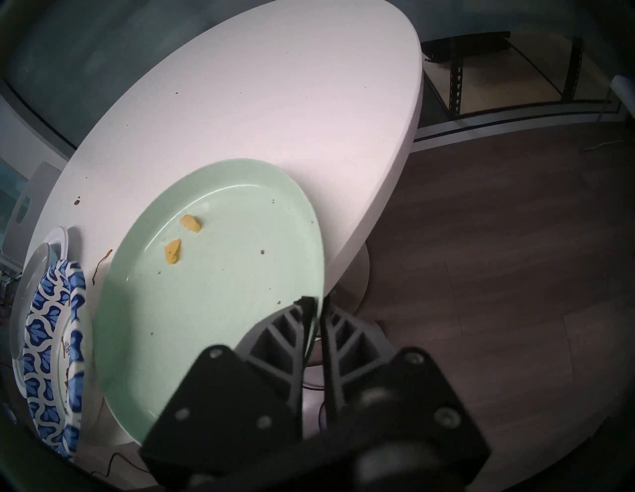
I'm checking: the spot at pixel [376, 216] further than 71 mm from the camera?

Yes.

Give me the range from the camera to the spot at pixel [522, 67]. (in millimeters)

Roughly 965 mm.

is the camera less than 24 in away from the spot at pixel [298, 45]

Yes.

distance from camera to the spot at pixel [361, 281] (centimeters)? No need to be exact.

Roughly 86 cm.

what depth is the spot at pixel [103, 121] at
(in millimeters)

Roughly 555 mm.

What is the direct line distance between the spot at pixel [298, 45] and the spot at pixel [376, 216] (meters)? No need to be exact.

Roughly 0.27 m.

